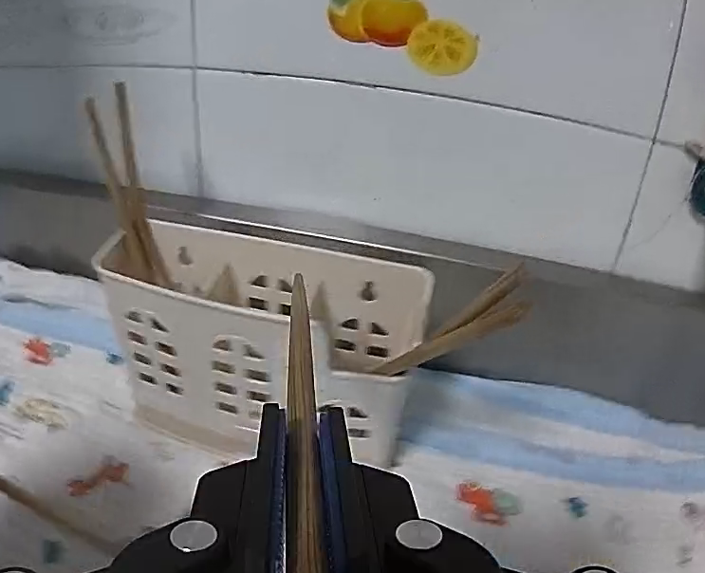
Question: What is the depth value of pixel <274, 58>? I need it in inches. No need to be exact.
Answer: 15 in

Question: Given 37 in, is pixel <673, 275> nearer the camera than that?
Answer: Yes

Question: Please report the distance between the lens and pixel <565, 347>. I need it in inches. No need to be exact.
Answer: 17 in

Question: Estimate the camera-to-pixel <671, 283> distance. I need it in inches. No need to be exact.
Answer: 16 in

